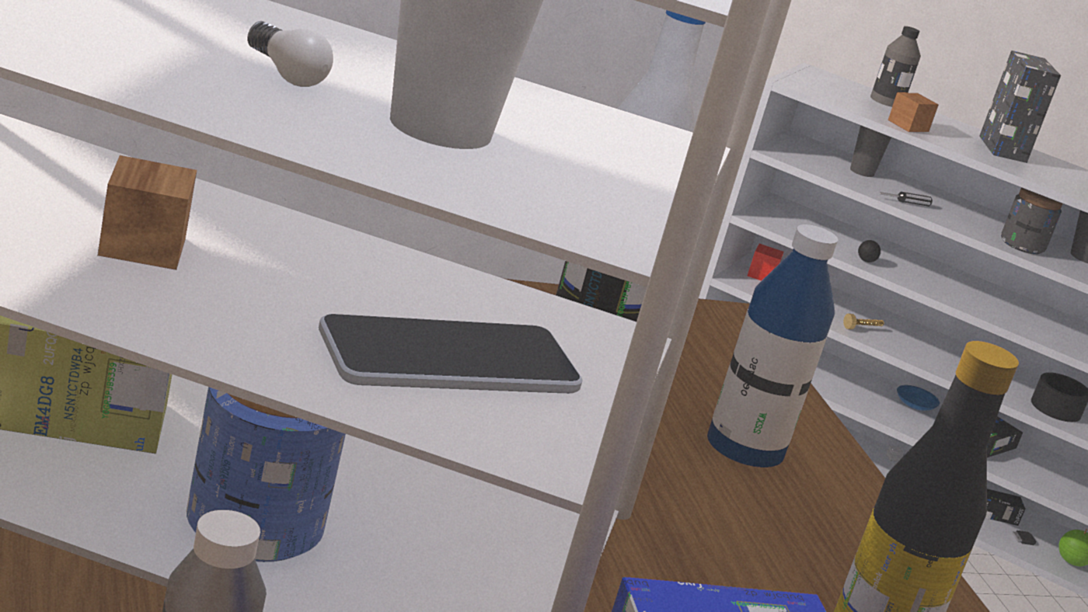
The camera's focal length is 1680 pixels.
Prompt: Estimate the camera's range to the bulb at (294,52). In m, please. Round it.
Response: The camera is 0.91 metres from the bulb at (294,52).

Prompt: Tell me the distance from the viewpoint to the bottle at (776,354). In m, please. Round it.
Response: Close to 1.20 metres.

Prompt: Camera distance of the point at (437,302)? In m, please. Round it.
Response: 1.04 metres.

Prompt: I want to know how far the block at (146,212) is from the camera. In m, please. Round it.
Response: About 0.97 metres.

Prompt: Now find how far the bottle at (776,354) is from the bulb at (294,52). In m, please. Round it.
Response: They're about 0.45 metres apart.

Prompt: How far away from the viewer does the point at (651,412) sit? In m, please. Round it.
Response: That's 1.09 metres.

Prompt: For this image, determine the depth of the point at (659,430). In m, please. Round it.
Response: Depth: 1.25 metres.

